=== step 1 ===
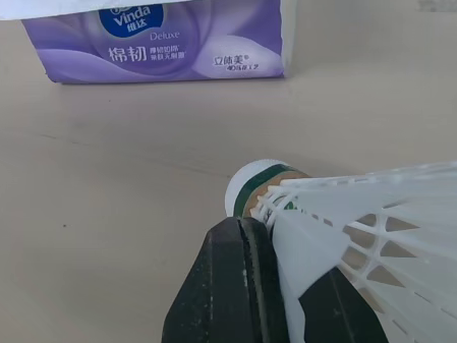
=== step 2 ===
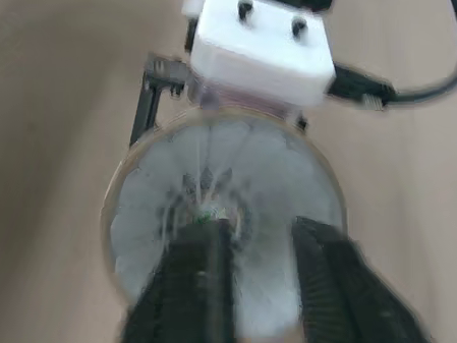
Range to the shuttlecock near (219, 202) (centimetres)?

12.2

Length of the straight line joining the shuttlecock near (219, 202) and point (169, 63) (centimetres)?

8.3

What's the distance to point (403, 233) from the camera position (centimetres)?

30.4

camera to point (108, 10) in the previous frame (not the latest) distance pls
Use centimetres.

17.6

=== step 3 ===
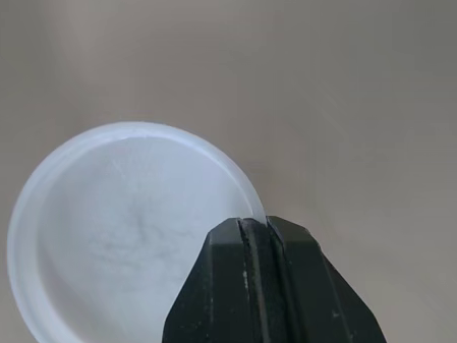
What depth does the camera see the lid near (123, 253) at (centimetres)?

10.7

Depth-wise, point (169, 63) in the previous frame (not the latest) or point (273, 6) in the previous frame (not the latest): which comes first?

point (273, 6) in the previous frame (not the latest)

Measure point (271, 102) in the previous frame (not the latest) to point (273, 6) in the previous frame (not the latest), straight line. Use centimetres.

3.4

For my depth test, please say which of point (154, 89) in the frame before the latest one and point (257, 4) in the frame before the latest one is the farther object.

point (154, 89) in the frame before the latest one

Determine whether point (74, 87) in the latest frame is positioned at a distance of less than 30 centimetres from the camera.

yes

